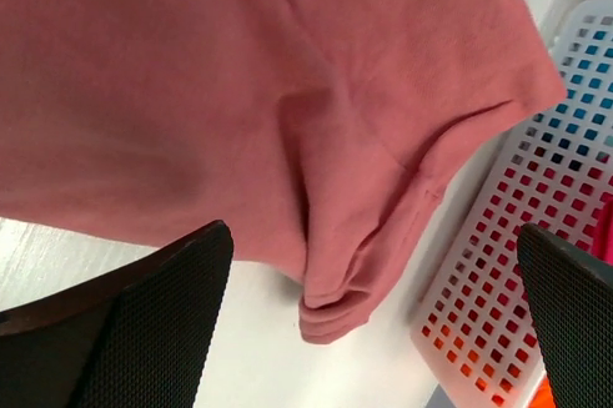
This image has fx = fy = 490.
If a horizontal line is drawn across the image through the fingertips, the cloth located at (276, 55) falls above it.
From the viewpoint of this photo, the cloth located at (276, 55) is 18 cm away.
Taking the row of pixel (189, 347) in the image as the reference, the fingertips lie above it.
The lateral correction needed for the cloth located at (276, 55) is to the left.
